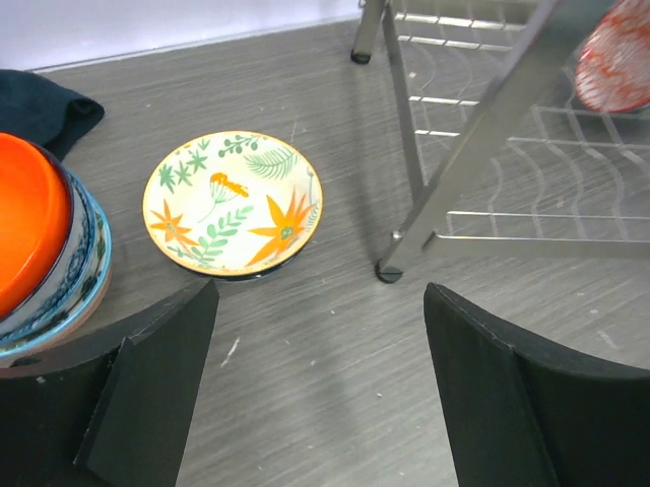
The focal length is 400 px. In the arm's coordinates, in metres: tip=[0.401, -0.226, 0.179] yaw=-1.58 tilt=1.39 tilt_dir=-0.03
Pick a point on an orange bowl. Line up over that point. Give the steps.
Orange bowl: at (35, 205)
Spot straight below the gripper: (294, 376)
Offset right in the image ≈ -0.144 m
Offset up in the image ≈ 0.059 m
Image right, in the arm's axes = (cos(yaw), sin(yaw)) = (cos(-1.58), sin(-1.58)) = (-0.009, -1.000)
Image up, in the arm's axes = (-sin(yaw), cos(yaw)) = (1.000, -0.009)
Move = offset right · image right + offset up · image up = -0.144 · (-0.009, -1.000) + 0.059 · (1.000, -0.009) = (0.060, 0.143) m
Goal = tip + move = (0.401, -0.226) + (0.060, 0.143) = (0.461, -0.083) m
Distance to move = √(0.060² + 0.143²) = 0.155 m
Lined up before moving (within 0.02 m)? 0.155 ≥ 0.02, so no
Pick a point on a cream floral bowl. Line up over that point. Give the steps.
Cream floral bowl: at (234, 200)
Spot straight below the gripper: (294, 376)
Offset right in the image ≈ -0.056 m
Offset up in the image ≈ 0.130 m
Image right, in the arm's axes = (cos(yaw), sin(yaw)) = (cos(-1.58), sin(-1.58)) = (-0.009, -1.000)
Image up, in the arm's axes = (-sin(yaw), cos(yaw)) = (1.000, -0.009)
Move = offset right · image right + offset up · image up = -0.056 · (-0.009, -1.000) + 0.130 · (1.000, -0.009) = (0.131, 0.055) m
Goal = tip + move = (0.401, -0.226) + (0.131, 0.055) = (0.532, -0.171) m
Distance to move = √(0.131² + 0.055²) = 0.142 m
Lined up before moving (within 0.02 m)? 0.142 ≥ 0.02, so no
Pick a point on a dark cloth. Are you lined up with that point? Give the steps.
Dark cloth: at (46, 114)
Spot straight below the gripper: (294, 376)
Offset right in the image ≈ -0.220 m
Offset up in the image ≈ 0.200 m
Image right, in the arm's axes = (cos(yaw), sin(yaw)) = (cos(-1.58), sin(-1.58)) = (-0.009, -1.000)
Image up, in the arm's axes = (-sin(yaw), cos(yaw)) = (1.000, -0.009)
Move = offset right · image right + offset up · image up = -0.220 · (-0.009, -1.000) + 0.200 · (1.000, -0.009) = (0.202, 0.218) m
Goal = tip + move = (0.401, -0.226) + (0.202, 0.218) = (0.603, -0.008) m
Distance to move = √(0.202² + 0.218²) = 0.297 m
Lined up (within 0.02 m)? 0.297 ≥ 0.02, so no
